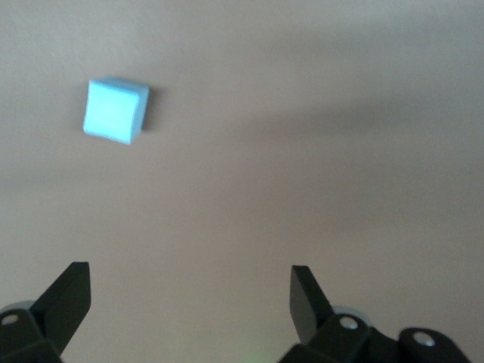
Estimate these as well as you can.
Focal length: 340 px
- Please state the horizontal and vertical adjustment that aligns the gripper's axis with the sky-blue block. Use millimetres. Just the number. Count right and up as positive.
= (-102, 100)
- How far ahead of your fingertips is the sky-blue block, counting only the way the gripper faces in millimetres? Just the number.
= 243
